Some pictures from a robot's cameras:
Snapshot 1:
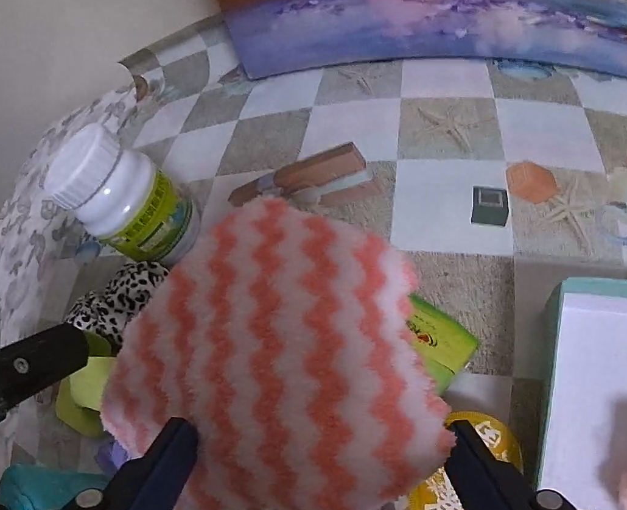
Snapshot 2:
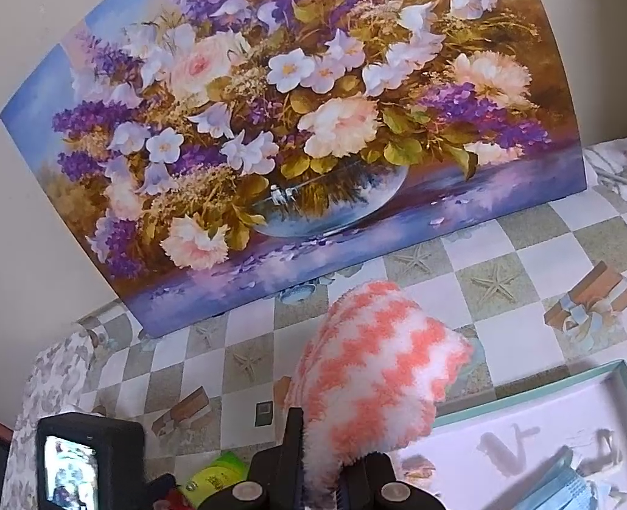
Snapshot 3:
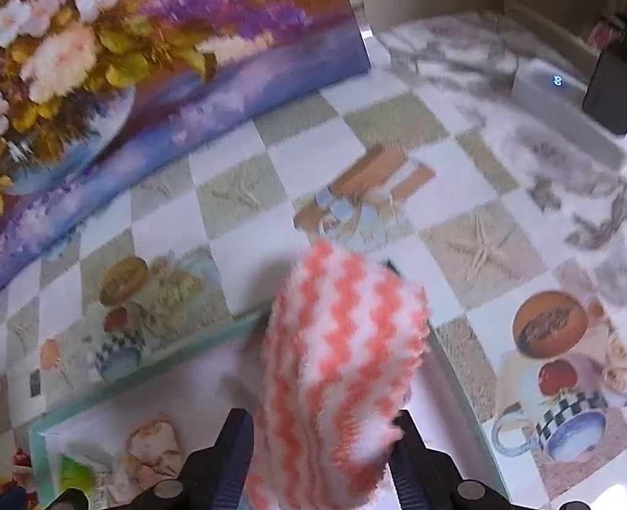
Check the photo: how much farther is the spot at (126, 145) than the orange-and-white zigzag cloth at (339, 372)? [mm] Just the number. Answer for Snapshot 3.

176

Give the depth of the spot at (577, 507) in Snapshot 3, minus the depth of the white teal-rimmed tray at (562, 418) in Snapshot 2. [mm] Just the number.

-158

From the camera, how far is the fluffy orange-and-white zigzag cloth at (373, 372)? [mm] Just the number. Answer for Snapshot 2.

116

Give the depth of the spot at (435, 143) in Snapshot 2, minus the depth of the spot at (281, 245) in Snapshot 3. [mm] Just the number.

85

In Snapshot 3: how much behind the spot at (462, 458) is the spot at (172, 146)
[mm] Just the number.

156

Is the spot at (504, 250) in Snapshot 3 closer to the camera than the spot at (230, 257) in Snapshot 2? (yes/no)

Yes.

